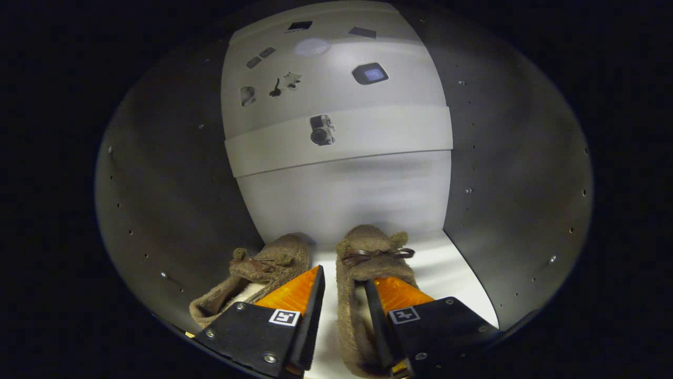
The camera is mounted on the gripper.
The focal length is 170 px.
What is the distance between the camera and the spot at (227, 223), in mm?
212 mm
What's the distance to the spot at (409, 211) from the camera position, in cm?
24 cm
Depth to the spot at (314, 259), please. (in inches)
10 in
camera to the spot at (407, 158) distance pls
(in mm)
210 mm
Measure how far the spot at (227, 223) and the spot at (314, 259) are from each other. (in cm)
15 cm
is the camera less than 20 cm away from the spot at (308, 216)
No
